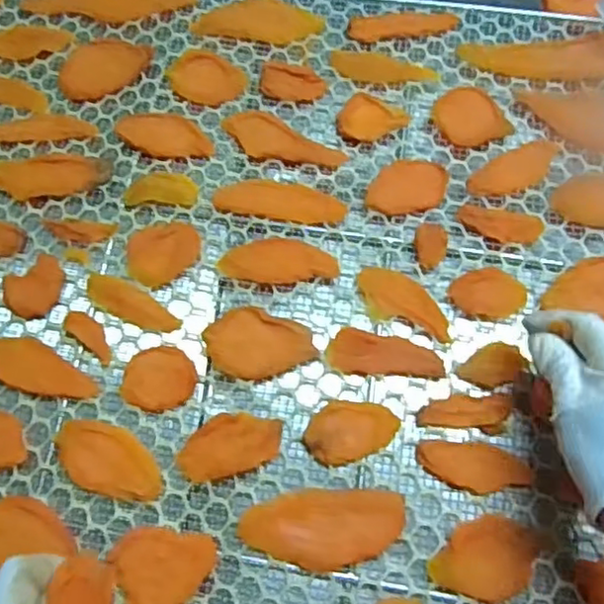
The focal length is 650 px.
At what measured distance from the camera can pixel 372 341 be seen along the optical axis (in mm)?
511

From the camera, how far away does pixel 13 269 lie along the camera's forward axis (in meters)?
0.543

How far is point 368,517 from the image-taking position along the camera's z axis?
18.51 inches

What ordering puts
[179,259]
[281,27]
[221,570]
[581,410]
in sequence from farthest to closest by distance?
[281,27] > [179,259] > [221,570] > [581,410]

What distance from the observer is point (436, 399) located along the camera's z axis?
1.671 feet

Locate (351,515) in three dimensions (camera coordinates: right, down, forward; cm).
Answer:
(3.5, 15.1, 47.1)

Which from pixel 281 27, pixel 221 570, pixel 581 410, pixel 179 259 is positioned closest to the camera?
pixel 581 410

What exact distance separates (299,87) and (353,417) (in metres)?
0.308

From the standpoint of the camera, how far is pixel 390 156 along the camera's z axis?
571mm

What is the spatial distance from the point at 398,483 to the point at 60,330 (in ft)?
0.962

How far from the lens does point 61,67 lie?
0.607 metres

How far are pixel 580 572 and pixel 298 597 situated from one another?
196 millimetres

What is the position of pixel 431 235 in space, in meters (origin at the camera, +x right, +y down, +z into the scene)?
(0.107, -0.055, 0.535)

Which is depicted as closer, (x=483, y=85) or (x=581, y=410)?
(x=581, y=410)

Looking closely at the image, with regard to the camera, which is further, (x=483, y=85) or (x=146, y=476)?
(x=483, y=85)

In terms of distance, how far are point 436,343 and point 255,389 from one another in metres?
0.148

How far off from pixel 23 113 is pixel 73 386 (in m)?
0.271

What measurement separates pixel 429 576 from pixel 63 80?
52.9 cm

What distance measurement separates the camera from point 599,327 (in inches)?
16.79

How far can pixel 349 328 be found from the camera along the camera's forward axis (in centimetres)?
51.3

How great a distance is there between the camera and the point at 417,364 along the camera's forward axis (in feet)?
1.682

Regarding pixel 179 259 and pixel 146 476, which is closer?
pixel 146 476

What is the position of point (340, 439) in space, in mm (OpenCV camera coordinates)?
(28, 102, 491)
